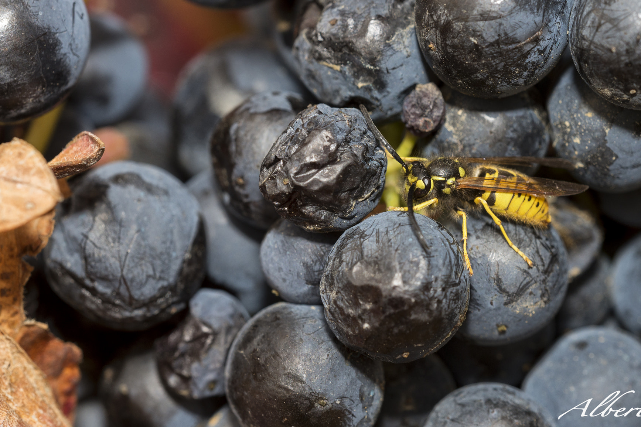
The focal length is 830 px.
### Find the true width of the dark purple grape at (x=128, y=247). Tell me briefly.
Close to 0.5 inches.

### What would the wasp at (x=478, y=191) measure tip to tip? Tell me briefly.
0.7 inches.

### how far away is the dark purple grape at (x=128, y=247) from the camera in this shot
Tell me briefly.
Roughly 2.8 inches from the viewpoint.

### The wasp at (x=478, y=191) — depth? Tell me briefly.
About 2.8 inches from the camera.

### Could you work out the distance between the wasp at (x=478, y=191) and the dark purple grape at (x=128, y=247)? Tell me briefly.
The distance is about 1.2 inches.

